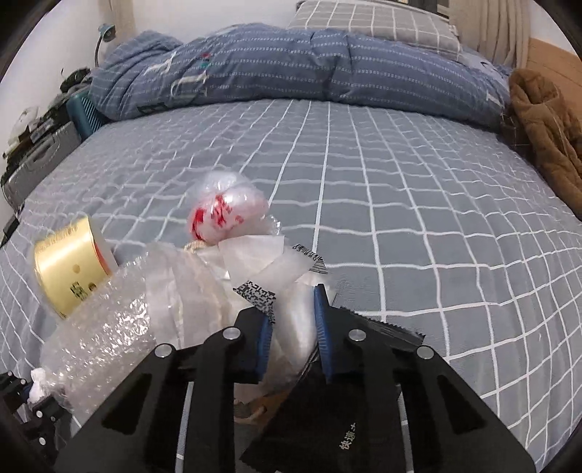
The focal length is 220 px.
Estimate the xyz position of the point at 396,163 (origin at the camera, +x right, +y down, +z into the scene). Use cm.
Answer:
(13.9, -10.3, 27.9)

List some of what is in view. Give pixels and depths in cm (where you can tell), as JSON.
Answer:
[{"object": "brown fleece garment", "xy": [546, 134]}, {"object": "rolled blue duvet", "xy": [291, 69], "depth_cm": 45.0}, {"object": "clear plastic bag", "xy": [262, 269]}, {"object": "tub", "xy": [69, 276]}, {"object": "checked pillow", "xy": [370, 22]}, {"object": "black foil pouch", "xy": [349, 429]}]

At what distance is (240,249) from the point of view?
0.108 m

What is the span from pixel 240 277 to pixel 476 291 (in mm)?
180

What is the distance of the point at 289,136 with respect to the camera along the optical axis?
34.6cm

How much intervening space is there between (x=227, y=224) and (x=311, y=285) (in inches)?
2.26

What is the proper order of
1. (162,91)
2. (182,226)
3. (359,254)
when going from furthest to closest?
(162,91)
(182,226)
(359,254)

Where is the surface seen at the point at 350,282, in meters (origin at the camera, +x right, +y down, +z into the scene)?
(0.037, 0.032, 0.151)

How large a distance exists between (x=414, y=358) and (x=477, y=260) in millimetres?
158

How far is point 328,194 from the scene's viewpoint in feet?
0.732

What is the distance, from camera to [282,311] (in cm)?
10.3

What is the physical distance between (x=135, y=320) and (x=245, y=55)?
2.056 ft

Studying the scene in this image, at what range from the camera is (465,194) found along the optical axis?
0.228 meters

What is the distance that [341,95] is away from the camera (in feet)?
1.634

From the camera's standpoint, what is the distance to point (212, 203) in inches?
4.99

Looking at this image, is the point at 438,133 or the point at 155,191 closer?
the point at 155,191

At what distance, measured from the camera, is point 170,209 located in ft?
0.702

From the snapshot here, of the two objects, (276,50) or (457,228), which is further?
(276,50)
